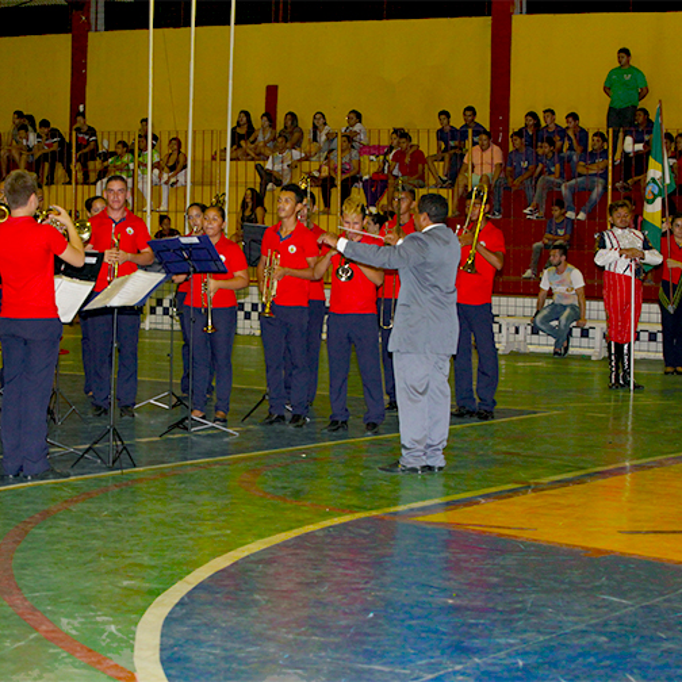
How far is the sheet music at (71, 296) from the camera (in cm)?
797.3
